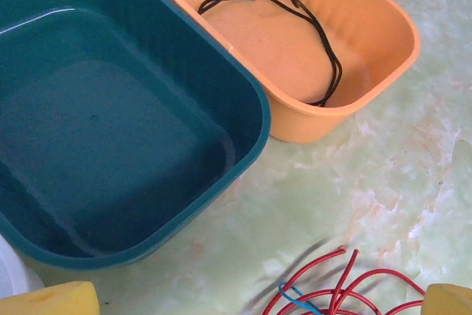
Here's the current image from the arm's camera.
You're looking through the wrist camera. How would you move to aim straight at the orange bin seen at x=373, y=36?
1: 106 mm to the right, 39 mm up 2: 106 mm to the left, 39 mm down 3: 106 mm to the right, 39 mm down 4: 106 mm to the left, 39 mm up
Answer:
1
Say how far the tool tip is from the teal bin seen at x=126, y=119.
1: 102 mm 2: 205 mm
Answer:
2
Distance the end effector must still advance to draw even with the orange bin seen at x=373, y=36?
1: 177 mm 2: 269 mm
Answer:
2
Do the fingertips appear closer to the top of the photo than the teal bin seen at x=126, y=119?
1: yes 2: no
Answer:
2
